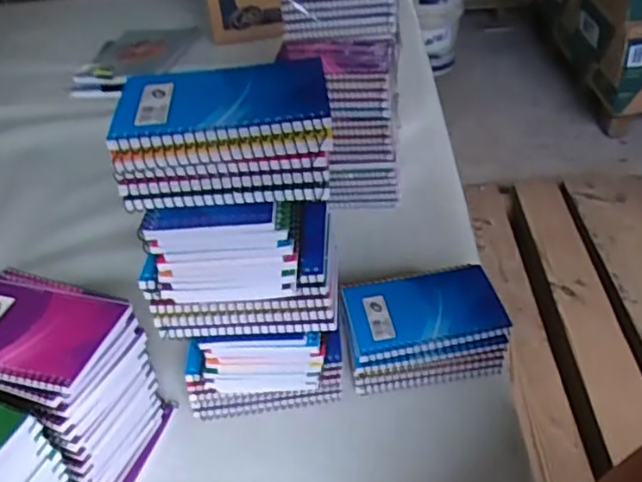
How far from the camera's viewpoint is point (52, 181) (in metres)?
0.882

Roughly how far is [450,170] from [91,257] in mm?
465

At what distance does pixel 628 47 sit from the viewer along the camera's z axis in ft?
6.299

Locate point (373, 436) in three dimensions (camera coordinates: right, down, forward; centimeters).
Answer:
(4.3, 16.1, 51.5)

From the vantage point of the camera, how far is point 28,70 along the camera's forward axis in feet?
3.916

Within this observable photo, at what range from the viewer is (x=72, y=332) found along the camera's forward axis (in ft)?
1.483

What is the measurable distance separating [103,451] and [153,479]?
0.055 meters

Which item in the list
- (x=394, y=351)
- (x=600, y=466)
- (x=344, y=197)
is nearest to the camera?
(x=394, y=351)

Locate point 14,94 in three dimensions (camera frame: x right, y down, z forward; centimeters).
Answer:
(-60.2, -28.7, 122.5)

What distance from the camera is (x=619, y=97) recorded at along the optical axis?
2.046 meters

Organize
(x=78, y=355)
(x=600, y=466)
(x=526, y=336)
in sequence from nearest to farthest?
(x=78, y=355) → (x=600, y=466) → (x=526, y=336)

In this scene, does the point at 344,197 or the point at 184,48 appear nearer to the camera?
the point at 344,197

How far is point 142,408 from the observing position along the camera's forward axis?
0.514 meters

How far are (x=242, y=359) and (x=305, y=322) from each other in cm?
6.1

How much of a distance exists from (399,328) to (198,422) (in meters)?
0.193

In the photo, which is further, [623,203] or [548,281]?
[623,203]

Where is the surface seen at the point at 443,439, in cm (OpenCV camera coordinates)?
(10.1, 16.3, 51.3)

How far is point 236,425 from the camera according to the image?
0.541m

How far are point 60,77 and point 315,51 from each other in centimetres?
69.1

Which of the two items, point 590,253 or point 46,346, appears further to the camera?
point 590,253

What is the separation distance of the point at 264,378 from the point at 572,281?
1.218 metres

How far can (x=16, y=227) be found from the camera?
0.815 meters

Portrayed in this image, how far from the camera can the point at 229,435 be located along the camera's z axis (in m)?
0.532
